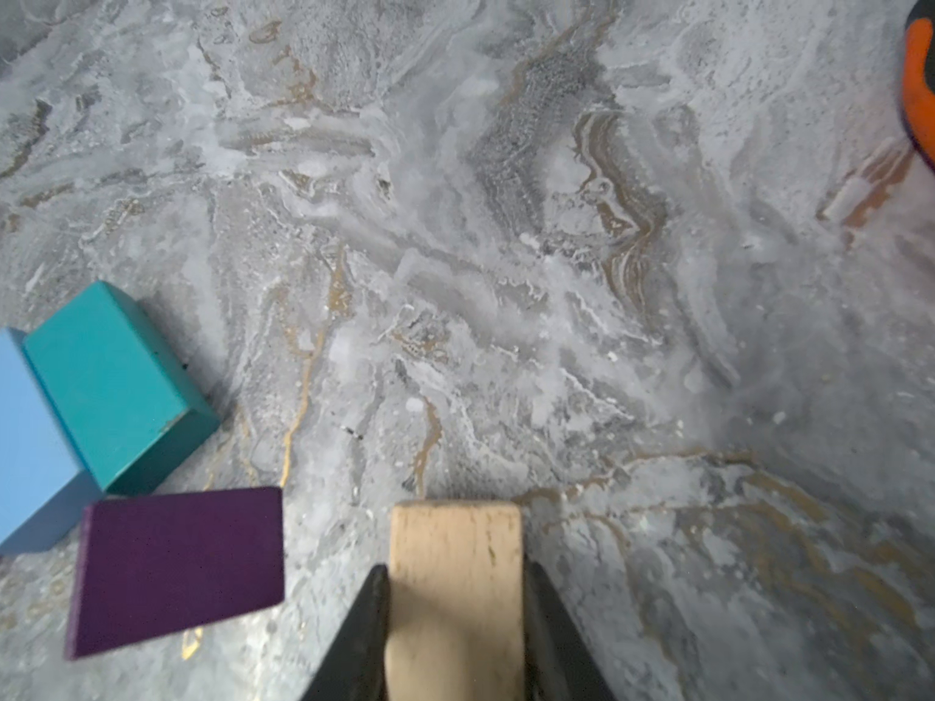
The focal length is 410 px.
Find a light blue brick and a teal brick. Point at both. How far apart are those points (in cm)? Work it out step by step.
Light blue brick: pixel (29, 487), depth ≈ 10.5 cm
Teal brick: pixel (134, 414), depth ≈ 10.9 cm
Offset across the image ≈ 2.9 cm
Depth offset = 10.9 - 10.5 = 0.4 cm
Total distance = sqrt(offset across the image^2 + depth offset^2) = sqrt(2.9^2 + 0.4^2) = 2.9 cm
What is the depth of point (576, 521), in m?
0.10
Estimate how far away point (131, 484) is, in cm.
10.9
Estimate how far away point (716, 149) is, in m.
0.14
